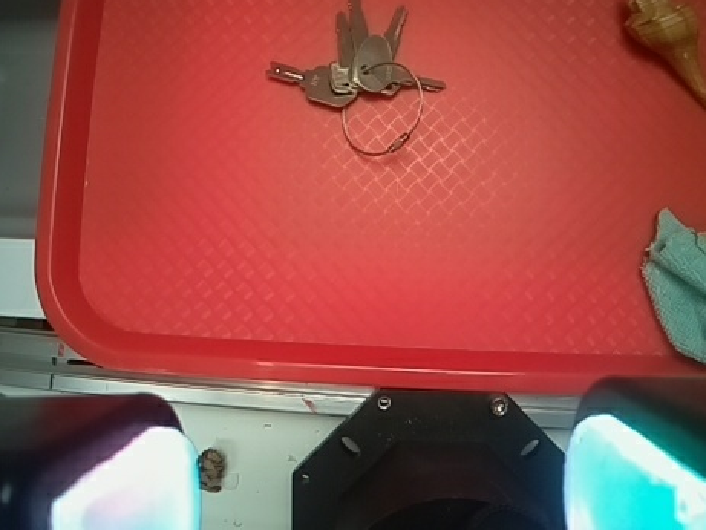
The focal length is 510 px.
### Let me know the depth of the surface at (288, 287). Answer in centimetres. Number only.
29.8

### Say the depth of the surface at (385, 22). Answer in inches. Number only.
11.8

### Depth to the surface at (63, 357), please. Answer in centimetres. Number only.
32.4

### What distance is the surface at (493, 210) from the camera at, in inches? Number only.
11.6

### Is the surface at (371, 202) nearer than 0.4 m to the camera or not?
yes

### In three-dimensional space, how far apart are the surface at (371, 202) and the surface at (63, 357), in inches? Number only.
8.7

